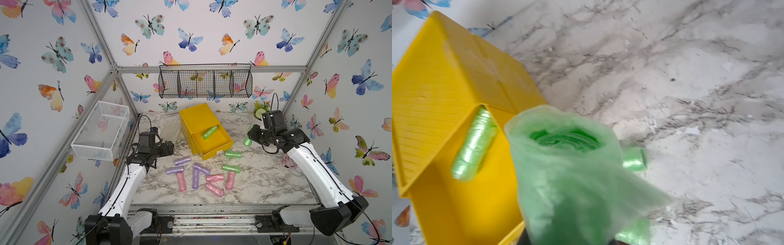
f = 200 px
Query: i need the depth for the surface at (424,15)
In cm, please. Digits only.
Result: 45.3
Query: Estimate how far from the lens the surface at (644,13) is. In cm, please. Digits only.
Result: 40.5
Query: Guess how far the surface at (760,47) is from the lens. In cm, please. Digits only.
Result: 33.6
